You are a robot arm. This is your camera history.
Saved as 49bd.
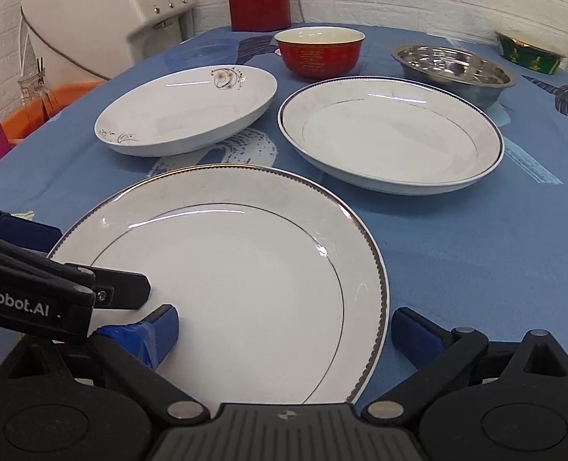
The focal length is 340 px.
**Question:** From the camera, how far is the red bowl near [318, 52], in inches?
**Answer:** 13 in

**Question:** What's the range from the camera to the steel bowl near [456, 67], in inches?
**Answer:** 13 in

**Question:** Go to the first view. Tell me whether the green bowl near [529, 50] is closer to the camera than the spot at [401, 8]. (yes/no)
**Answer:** Yes

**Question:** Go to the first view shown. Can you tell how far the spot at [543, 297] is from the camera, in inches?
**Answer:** 6 in

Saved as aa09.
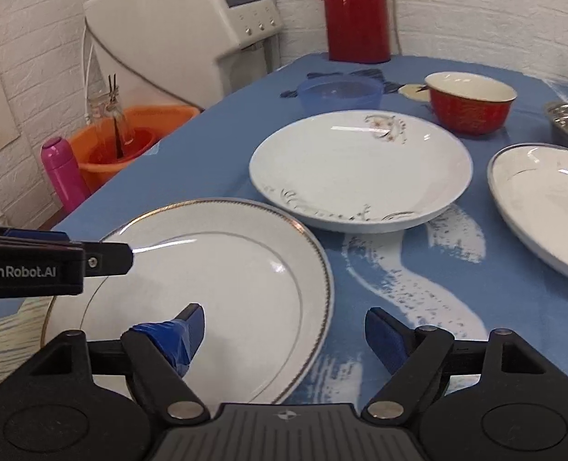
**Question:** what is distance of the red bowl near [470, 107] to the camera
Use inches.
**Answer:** 12 in

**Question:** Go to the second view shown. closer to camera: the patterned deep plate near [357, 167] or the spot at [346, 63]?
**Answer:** The patterned deep plate near [357, 167]

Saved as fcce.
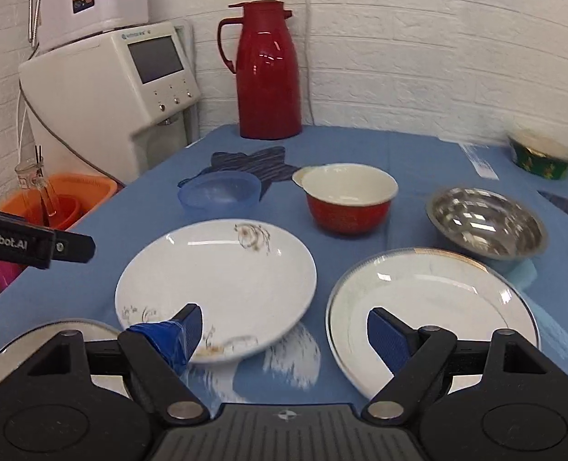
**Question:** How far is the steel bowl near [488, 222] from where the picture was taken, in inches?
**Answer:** 14 in

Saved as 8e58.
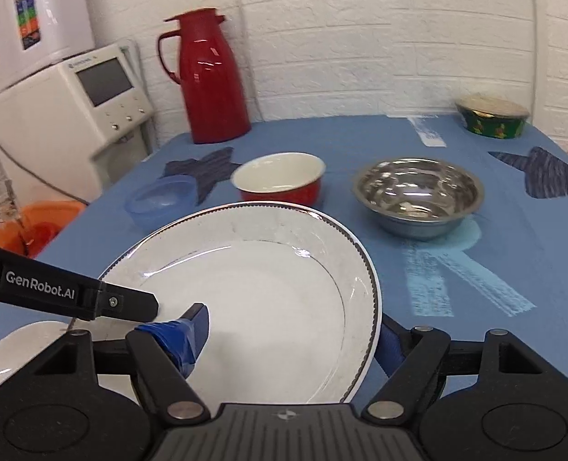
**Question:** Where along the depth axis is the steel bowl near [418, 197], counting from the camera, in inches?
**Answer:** 15 in

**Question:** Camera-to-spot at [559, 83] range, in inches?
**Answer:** 22 in

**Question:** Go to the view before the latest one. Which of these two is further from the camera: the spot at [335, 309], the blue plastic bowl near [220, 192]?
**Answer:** The blue plastic bowl near [220, 192]

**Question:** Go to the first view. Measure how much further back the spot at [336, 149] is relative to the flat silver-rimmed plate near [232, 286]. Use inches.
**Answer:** 3 in

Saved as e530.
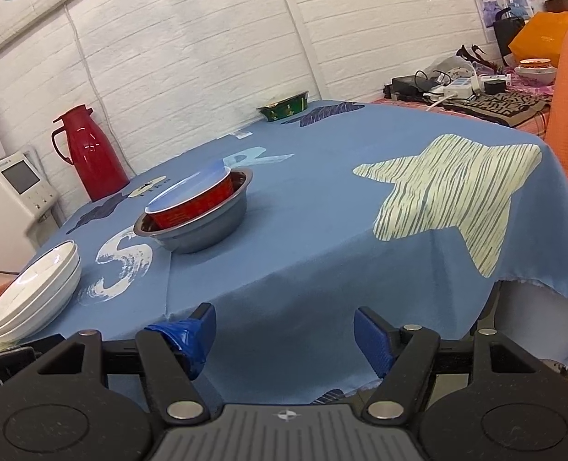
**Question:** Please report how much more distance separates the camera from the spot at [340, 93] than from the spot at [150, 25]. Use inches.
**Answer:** 9 in

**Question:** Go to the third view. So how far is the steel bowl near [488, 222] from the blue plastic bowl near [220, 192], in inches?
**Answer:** 13 in

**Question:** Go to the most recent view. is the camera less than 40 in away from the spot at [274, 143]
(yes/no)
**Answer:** Yes

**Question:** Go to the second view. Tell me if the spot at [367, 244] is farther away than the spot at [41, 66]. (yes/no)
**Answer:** No

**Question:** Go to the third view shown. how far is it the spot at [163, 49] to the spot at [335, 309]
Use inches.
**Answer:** 28 in

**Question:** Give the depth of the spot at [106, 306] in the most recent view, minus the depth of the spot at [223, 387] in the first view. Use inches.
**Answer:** 7 in

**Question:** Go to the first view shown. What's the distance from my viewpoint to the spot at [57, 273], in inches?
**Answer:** 4 in

